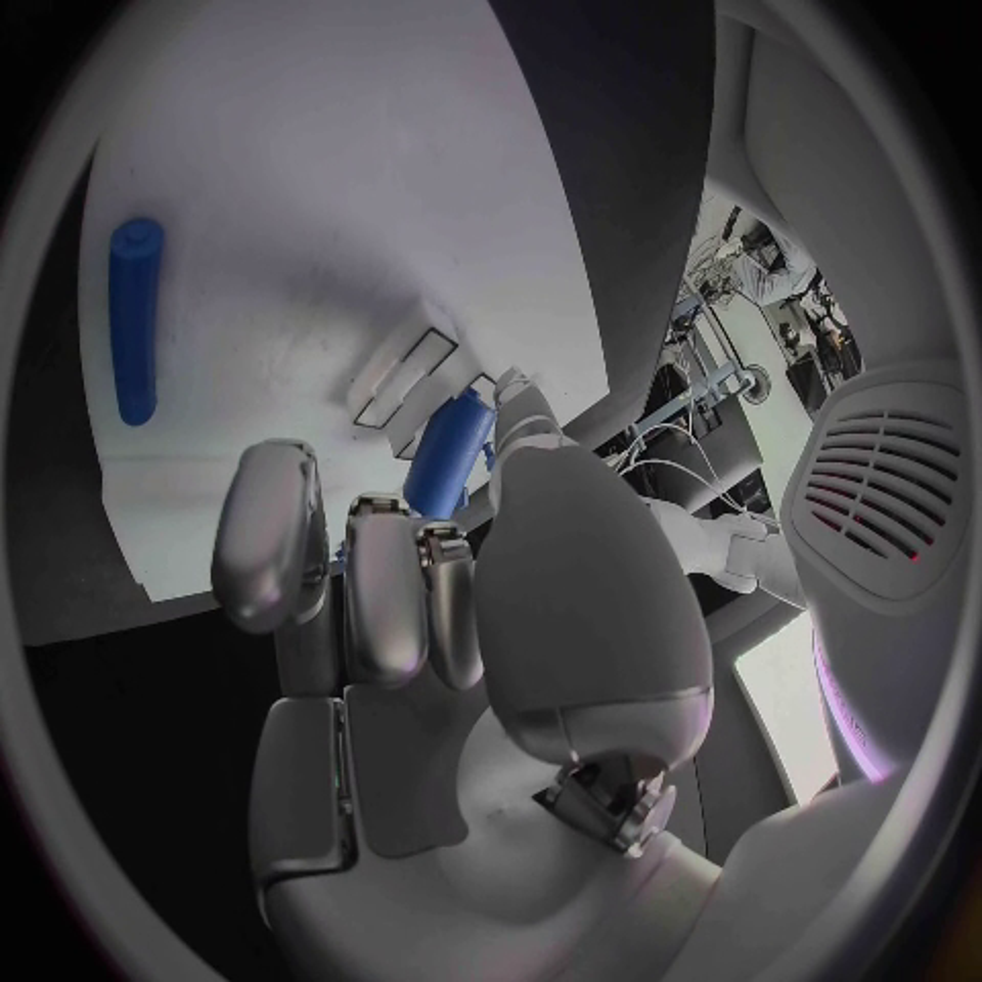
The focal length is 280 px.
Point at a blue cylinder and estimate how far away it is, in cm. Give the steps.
Location: (455, 434)
Opposite edges: (422, 441), (473, 463)
Size in the image = √((473 - 422)² + (463 - 441)²) = 56 px
Real size ≈ 2.7 cm
Distance = focal length · real size / size in the image = 280 · 2.7 / 56 = 13.5 cm
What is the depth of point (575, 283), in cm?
13.0
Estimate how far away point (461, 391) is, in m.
0.13
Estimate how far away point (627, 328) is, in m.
0.20
